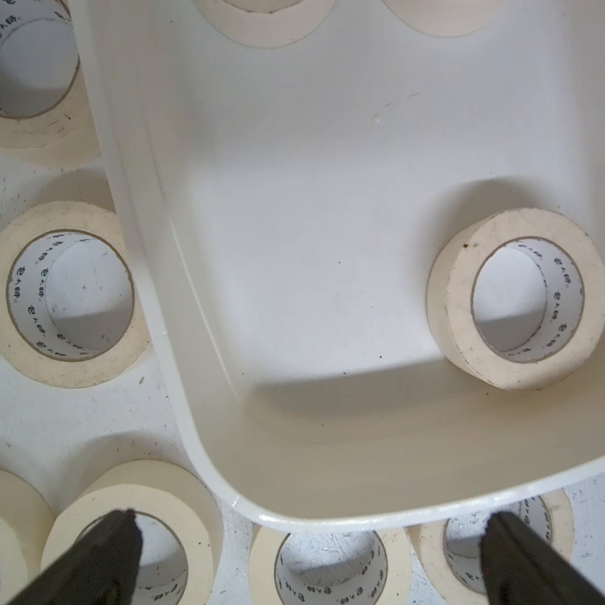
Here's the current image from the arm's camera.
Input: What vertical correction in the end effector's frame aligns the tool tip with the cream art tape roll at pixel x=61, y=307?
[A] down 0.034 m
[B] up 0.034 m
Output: A
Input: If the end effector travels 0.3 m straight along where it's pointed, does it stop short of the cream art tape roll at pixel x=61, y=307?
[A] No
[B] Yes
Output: A
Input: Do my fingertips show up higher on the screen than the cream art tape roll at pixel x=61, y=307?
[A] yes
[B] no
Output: B
